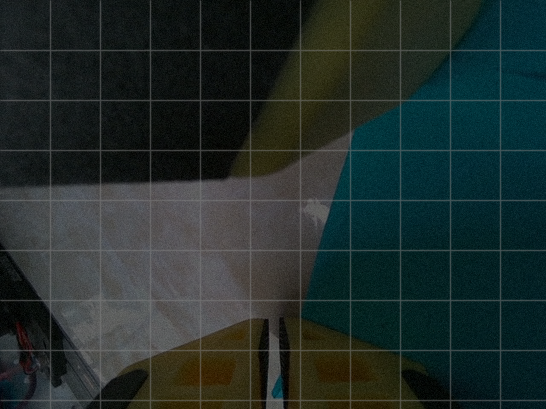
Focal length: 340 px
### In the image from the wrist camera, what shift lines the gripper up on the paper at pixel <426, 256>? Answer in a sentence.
To face the paper at pixel <426, 256> head-on, the hand should translate 2.8 cm right and 3.7 cm up.

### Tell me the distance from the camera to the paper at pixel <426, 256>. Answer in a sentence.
Looking through the camera, the paper at pixel <426, 256> is about 6.3 cm away.

